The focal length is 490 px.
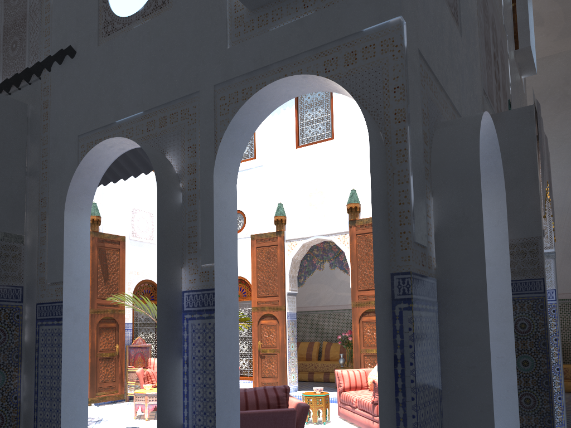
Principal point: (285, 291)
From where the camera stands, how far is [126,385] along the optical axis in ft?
24.4

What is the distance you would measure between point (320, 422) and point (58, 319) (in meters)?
3.46

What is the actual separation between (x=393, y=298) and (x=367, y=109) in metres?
0.68

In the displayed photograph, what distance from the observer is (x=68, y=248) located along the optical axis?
2.42 metres

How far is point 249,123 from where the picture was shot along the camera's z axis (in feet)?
6.38

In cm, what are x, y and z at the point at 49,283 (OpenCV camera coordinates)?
(-130, -4, 270)

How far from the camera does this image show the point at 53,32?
2.81 m

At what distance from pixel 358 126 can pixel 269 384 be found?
13.0 ft

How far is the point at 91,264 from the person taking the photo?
7051 millimetres

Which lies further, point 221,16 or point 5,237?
point 5,237

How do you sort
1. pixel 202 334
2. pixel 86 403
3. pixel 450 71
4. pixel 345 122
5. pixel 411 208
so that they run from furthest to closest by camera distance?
pixel 345 122 → pixel 86 403 → pixel 450 71 → pixel 202 334 → pixel 411 208

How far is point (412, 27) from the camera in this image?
179cm

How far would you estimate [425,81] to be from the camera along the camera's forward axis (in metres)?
1.93

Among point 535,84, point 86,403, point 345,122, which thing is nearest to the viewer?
point 86,403

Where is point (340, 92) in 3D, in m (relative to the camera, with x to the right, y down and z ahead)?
(0.20, -0.72, 1.78)

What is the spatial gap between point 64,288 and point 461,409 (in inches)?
74.0

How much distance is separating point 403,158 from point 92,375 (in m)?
6.38

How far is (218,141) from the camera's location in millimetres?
2100

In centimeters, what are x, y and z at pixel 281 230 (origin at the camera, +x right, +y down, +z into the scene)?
(-6, -92, 736)

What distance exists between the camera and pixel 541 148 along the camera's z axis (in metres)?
3.07

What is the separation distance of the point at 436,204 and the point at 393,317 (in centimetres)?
54

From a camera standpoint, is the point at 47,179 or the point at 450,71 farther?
the point at 47,179

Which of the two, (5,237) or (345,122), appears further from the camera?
(345,122)
